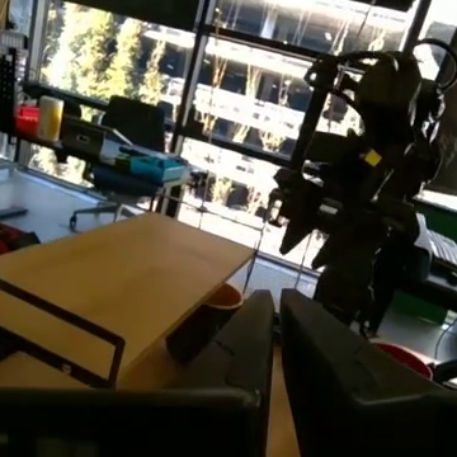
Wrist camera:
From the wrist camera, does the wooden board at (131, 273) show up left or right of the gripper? left
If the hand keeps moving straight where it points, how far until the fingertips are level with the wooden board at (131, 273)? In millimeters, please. 328
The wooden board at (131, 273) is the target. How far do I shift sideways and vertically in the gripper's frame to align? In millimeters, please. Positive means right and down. [-129, 148]
